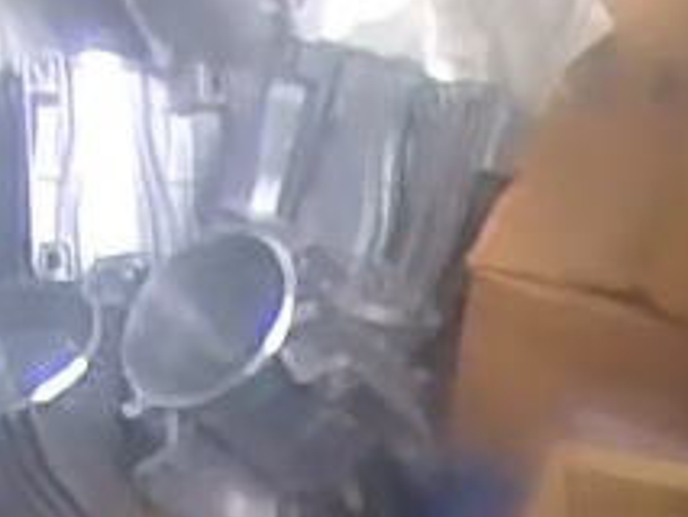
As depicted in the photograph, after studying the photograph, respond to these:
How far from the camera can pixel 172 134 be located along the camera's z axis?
3.138ft

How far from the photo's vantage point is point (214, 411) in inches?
34.76

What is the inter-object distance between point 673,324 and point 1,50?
1.156 feet

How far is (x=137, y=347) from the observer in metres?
0.876

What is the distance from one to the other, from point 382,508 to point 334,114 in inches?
7.82

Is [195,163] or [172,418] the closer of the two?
[172,418]

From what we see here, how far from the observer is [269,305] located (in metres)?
0.882

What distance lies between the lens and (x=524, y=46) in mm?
963

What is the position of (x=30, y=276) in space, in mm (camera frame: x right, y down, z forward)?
(-144, 8, 899)

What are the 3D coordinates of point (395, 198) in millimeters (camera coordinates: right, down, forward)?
(25, -29, 919)

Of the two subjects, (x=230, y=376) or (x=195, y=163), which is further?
(x=195, y=163)

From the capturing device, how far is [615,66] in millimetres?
1057

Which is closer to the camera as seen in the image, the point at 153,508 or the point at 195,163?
the point at 153,508

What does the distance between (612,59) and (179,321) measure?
31.6cm

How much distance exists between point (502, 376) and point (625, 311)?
0.105 m

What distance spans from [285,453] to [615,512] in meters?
0.212

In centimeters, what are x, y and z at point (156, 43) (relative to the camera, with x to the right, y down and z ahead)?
(-9.1, -10.5, 93.7)

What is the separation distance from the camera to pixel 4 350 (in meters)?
0.880

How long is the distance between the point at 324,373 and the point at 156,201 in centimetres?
17.3

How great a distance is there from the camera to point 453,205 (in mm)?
910

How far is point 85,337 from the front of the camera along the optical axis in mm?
876
